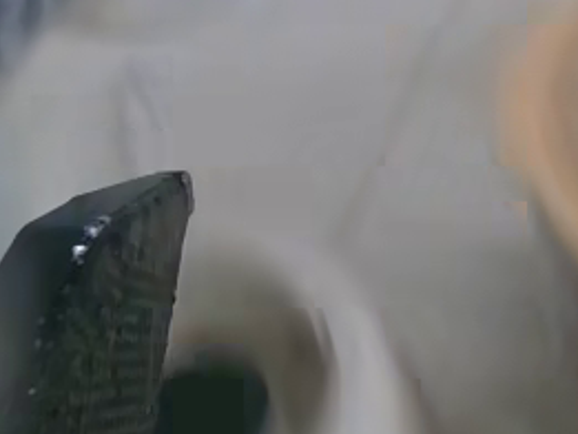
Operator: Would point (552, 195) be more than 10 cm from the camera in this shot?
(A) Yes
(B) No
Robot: A
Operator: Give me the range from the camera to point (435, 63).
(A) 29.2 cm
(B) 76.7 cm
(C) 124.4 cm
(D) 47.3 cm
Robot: D
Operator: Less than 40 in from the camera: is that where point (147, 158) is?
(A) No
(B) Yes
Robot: B
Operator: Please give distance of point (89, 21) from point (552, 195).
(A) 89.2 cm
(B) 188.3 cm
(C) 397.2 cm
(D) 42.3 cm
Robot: D
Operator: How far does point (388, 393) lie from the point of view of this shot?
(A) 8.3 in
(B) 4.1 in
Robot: A
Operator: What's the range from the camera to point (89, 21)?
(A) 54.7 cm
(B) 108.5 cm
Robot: A
